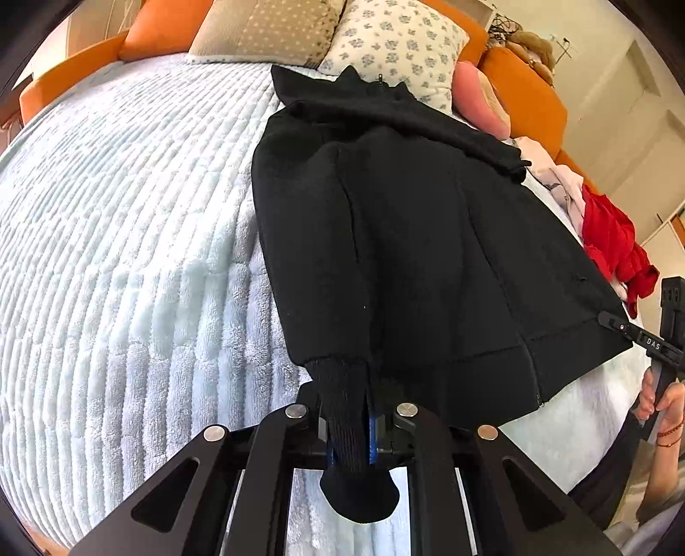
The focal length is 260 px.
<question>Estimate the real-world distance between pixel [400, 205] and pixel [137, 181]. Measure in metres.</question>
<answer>0.274 metres</answer>
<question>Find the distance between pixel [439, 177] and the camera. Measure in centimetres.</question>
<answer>26.5 centimetres</answer>
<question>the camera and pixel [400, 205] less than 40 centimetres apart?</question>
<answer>yes</answer>
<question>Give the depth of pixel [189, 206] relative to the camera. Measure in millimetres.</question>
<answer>199 millimetres</answer>
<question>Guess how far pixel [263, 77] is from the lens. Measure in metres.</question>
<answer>0.387 metres</answer>
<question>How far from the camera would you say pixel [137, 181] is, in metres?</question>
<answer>0.191 metres</answer>
